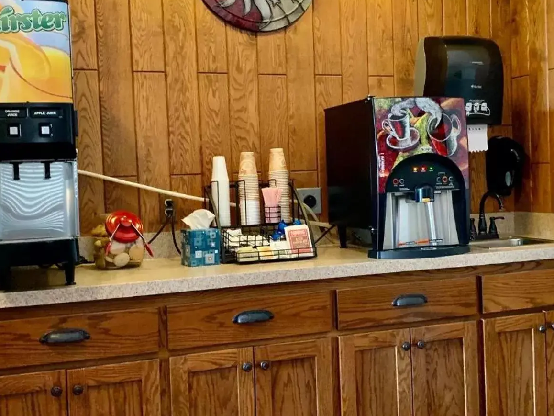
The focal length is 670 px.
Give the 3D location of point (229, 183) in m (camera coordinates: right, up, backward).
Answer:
(-0.18, 0.10, -2.60)

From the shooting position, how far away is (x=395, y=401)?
230cm

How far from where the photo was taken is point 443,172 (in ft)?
7.89

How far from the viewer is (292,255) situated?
7.73ft

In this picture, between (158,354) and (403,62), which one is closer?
(158,354)

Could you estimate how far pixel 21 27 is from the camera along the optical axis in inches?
73.4

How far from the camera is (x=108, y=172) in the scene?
252 cm

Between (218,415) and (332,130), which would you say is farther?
(332,130)

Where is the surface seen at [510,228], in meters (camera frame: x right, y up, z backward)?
(1.08, -0.09, -3.06)

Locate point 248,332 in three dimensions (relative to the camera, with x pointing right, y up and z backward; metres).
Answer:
(-0.09, -0.39, -2.12)

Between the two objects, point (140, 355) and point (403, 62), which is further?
point (403, 62)

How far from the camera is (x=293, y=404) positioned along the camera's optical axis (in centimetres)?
219

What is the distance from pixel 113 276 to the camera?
7.08ft

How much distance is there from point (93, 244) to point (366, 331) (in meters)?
1.03

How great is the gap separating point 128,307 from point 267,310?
1.41 feet

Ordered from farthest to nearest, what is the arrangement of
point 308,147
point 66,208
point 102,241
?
point 308,147 > point 102,241 > point 66,208

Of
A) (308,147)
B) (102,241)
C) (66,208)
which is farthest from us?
(308,147)

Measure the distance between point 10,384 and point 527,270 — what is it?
1.79 m

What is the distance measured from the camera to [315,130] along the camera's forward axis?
2.78 metres

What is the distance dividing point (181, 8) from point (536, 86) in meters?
1.57

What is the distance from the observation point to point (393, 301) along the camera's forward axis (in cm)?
228

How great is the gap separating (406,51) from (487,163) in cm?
62

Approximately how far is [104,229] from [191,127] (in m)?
0.54
